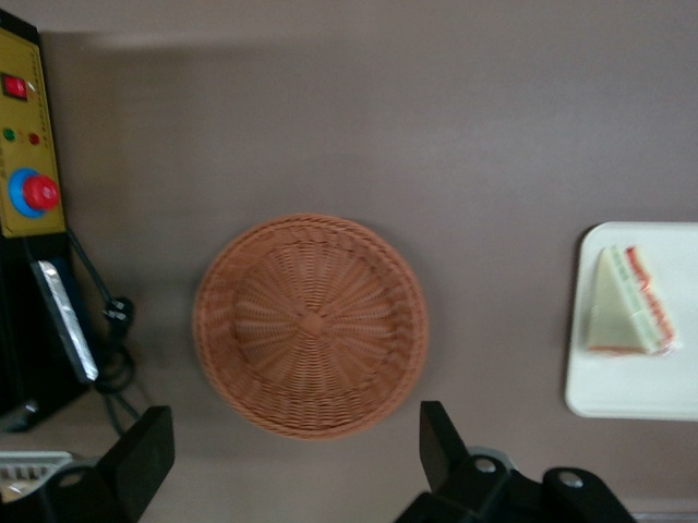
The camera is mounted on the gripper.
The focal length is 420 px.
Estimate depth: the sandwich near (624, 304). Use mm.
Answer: 554 millimetres.
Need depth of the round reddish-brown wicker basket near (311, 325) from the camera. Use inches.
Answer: 22.5 inches.
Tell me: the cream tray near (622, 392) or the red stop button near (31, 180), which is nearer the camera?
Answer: The red stop button.
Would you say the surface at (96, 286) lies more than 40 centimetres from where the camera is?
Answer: Yes.
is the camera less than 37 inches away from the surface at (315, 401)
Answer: Yes.
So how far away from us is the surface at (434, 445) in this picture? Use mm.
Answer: 124 millimetres.
